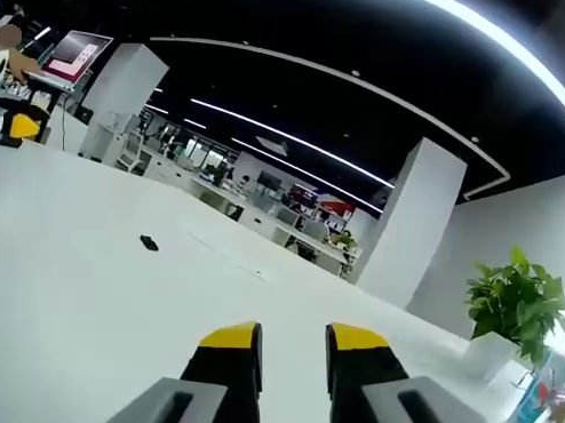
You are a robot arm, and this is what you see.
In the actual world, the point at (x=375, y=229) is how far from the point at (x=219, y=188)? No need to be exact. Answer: About 7 ft.
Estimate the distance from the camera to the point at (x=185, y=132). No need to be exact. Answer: About 14 ft.
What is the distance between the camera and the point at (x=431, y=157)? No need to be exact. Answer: About 8 ft.
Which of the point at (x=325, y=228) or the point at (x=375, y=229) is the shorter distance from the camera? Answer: The point at (x=375, y=229).
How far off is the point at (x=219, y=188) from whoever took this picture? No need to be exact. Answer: About 10 ft.
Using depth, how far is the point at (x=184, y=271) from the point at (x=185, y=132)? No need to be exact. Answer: About 15 ft.
